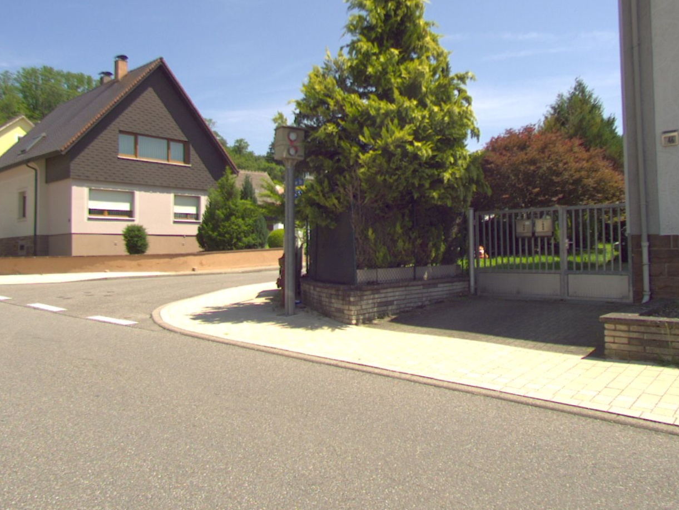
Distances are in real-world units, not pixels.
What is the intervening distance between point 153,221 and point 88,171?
151 inches

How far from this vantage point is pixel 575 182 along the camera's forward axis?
693 inches

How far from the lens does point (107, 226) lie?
84.8 ft

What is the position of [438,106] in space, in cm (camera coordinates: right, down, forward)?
(176, -255, 969)

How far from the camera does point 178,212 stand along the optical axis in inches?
1136

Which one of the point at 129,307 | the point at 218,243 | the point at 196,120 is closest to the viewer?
the point at 129,307

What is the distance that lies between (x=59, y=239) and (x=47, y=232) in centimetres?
137

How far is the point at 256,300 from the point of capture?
1247cm

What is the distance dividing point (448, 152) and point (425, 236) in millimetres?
1680

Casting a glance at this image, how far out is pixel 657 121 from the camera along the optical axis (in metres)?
8.65

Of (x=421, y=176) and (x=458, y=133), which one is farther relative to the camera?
(x=458, y=133)

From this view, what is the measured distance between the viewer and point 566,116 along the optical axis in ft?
73.1

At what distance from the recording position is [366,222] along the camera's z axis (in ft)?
30.0

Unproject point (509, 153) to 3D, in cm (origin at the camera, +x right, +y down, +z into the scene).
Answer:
(583, -336, 1877)

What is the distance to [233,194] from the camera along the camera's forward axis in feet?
89.5

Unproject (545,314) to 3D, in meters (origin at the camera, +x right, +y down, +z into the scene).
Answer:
(3.40, 0.94, 9.16)

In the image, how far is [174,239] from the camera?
2847 centimetres

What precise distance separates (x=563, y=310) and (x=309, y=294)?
4541mm

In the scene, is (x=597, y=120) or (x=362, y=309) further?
(x=597, y=120)

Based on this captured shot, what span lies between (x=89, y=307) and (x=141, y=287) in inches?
179

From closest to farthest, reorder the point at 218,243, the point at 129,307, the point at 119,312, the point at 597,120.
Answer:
1. the point at 119,312
2. the point at 129,307
3. the point at 597,120
4. the point at 218,243

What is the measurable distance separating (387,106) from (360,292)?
2.88m
